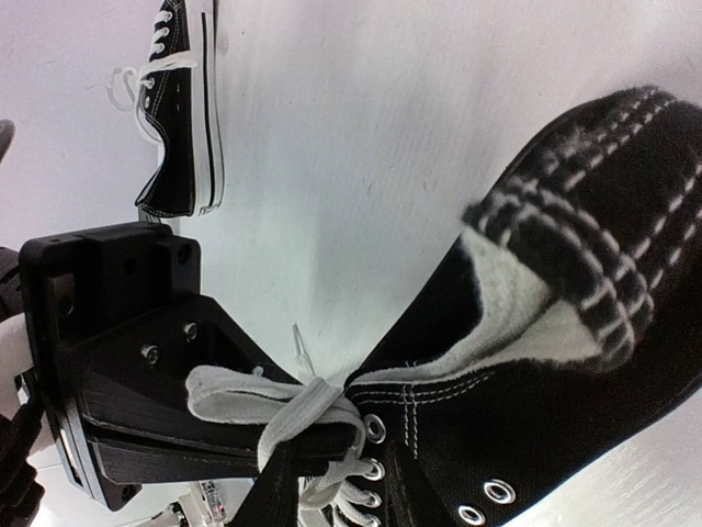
[request] Where along the depth axis is point 88,410, counting from the camera?
[reply] ~8.6 cm
[request] Where along the depth axis is point 57,191, counting from the camera?
[reply] ~50.4 cm
[request] Where along the depth axis is point 310,288, counting from the camera?
[reply] ~20.7 cm
[request] Where along the depth axis is point 217,141, counting from the camera?
[reply] ~28.9 cm
[request] Where along the depth axis is point 361,183, counting from the camera?
[reply] ~15.6 cm
